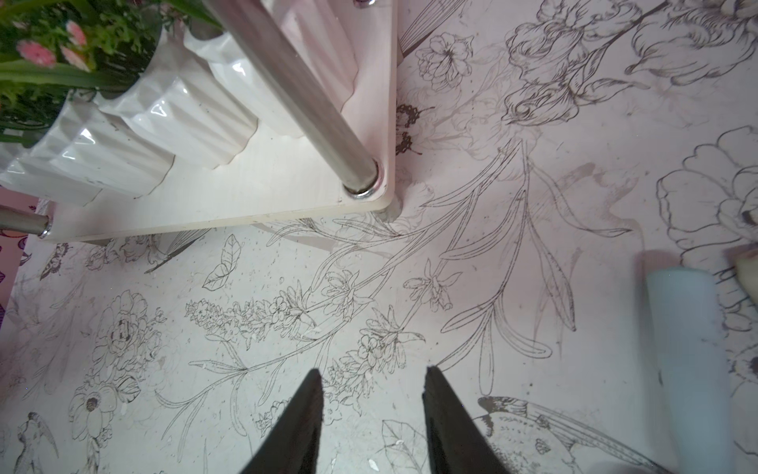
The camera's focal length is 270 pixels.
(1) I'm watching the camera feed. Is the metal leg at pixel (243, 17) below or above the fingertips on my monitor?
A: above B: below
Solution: A
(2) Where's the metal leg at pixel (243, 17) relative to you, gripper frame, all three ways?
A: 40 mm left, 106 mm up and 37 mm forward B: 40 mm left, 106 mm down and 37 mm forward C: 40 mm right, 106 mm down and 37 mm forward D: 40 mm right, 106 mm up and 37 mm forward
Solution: A
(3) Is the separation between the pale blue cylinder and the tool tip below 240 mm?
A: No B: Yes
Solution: B
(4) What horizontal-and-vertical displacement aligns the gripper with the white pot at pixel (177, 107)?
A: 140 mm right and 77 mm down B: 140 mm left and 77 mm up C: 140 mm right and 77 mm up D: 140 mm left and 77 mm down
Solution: B
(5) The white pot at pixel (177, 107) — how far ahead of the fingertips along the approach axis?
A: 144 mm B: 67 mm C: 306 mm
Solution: A
